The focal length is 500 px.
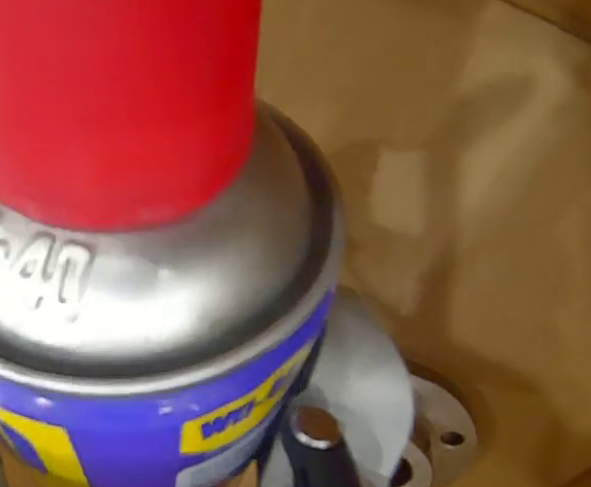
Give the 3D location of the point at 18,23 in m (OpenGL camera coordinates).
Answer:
(-0.023, 0.019, -0.040)

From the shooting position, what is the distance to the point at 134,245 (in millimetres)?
55

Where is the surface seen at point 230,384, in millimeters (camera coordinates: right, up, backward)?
(-8, -17, -60)

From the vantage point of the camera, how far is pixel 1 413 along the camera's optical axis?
59mm

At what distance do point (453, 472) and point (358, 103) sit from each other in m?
0.128

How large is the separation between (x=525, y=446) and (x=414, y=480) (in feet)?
0.129

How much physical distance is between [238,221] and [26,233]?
0.026 metres

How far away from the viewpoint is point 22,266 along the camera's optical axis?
0.053 meters

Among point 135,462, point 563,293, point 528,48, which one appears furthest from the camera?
point 563,293

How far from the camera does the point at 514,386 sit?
0.173 metres

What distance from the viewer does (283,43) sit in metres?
0.142

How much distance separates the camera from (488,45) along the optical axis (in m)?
0.135

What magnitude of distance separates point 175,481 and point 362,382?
4.1 centimetres

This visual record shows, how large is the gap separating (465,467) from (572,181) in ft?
0.327

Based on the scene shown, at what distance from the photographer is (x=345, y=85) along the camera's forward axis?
5.68 inches

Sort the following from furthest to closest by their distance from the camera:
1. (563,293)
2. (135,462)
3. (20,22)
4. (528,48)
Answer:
(563,293)
(528,48)
(135,462)
(20,22)

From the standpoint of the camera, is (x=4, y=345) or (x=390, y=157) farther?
(x=390, y=157)

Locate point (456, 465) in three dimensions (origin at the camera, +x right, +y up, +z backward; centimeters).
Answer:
(5.5, -7.7, -18.0)

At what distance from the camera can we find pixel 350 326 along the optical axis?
0.347 ft

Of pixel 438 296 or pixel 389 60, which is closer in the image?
pixel 389 60

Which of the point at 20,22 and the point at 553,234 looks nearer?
the point at 20,22

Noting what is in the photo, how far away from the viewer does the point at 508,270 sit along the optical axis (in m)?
0.158
